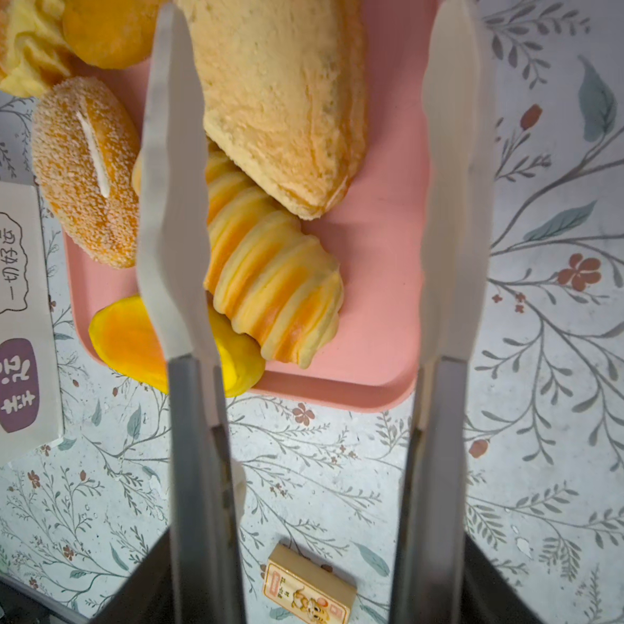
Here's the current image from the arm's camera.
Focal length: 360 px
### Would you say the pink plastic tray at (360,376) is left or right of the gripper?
Right.

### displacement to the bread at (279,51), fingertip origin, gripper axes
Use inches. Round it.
1 in left / 4 in up / 5 in forward.

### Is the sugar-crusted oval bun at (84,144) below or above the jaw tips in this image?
Above.

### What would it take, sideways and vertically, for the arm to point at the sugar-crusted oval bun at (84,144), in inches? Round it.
5 in left / 3 in up.

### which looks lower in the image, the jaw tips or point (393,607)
Point (393,607).

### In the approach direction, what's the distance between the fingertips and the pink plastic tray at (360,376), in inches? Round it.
4 in.

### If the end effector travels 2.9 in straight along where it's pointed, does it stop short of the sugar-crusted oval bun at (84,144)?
Yes.

